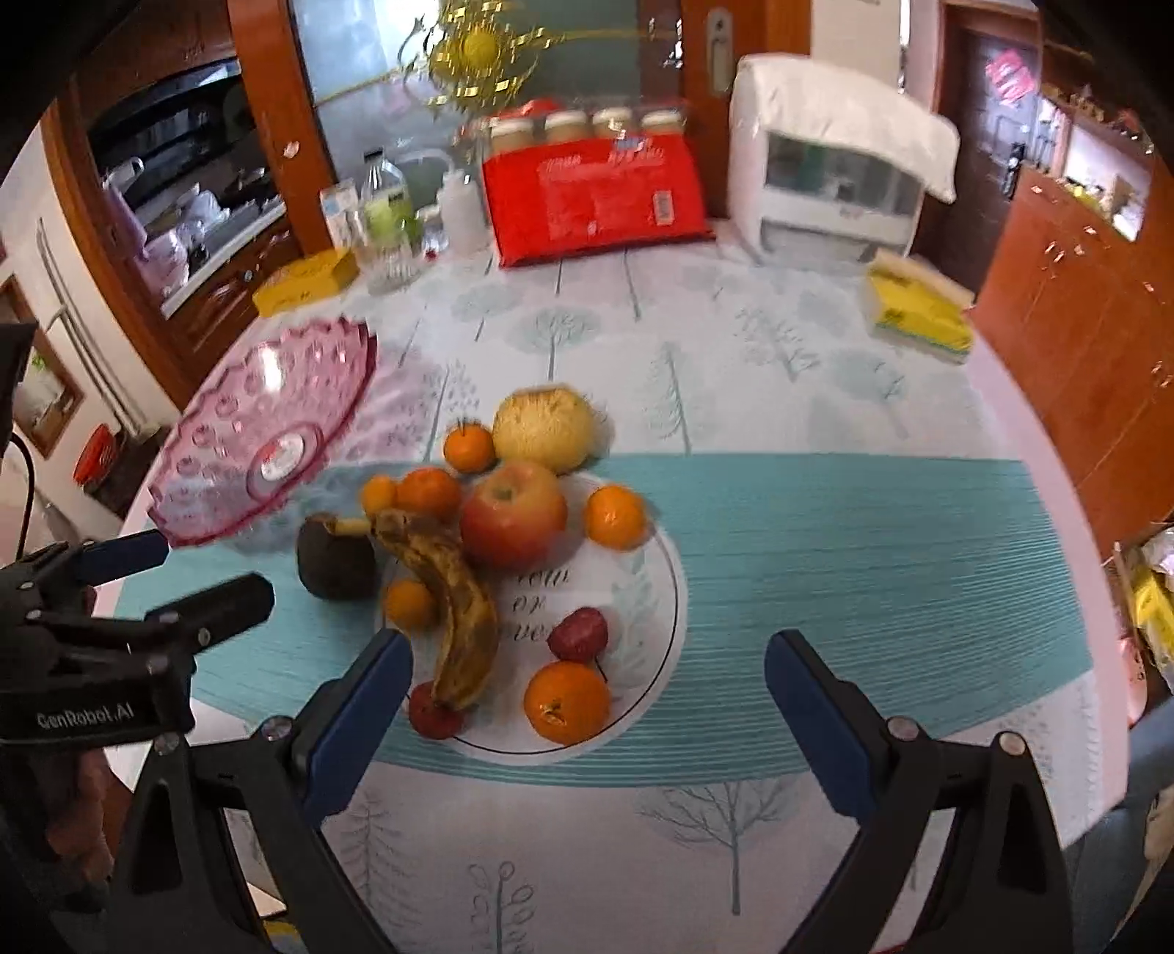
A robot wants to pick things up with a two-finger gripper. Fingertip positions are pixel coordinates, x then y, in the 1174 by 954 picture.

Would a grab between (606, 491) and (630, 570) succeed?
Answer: Yes

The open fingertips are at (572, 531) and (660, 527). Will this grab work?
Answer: No

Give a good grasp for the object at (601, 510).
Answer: [[610, 586], [622, 479]]

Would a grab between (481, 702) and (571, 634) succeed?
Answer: No

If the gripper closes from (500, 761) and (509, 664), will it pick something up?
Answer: No

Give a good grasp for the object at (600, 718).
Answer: [[522, 742], [616, 670]]

